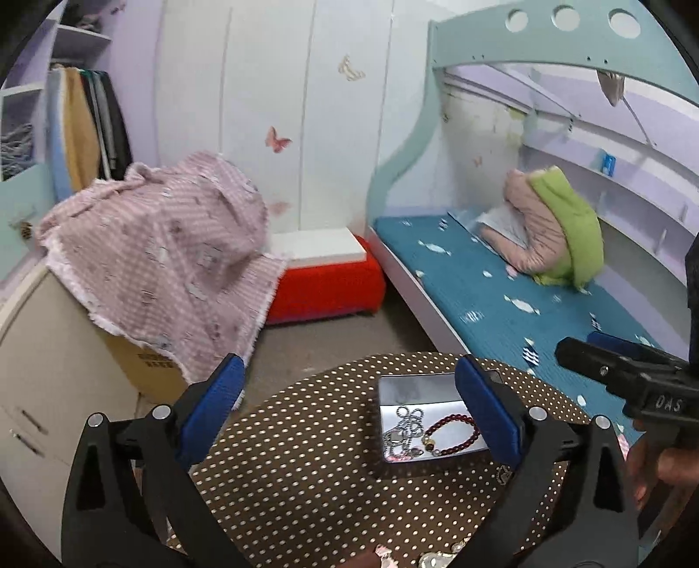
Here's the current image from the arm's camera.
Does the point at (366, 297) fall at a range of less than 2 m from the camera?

yep

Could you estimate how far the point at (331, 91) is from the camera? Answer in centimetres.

Maybe 105.2 cm.

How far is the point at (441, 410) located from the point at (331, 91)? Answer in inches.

Roughly 52.4 in.

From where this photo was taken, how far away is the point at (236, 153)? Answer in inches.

43.3 in.

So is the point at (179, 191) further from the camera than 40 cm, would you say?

yep

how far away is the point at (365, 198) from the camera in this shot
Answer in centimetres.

143.4 cm or so.

